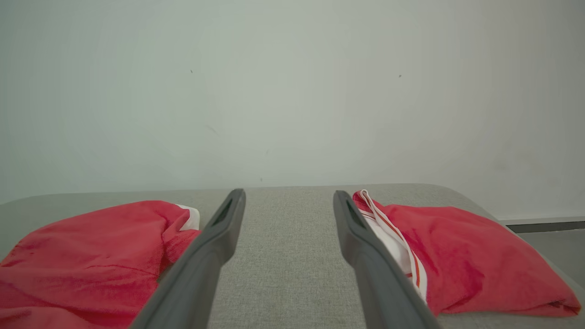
The actual distance between the surface at (323, 201) and the surface at (343, 271) is close to 14.1 cm.
The distance from the camera to the surface at (338, 79) is 54.1 cm.
Between the surface at (323, 201) and the surface at (61, 74), the one that comes first in depth is the surface at (323, 201).
Comparing the surface at (453, 141) and the surface at (318, 214), the more distant object is the surface at (453, 141).
Comparing how far the surface at (343, 271) and the surface at (470, 132) are from the camera, the farther is the surface at (470, 132).
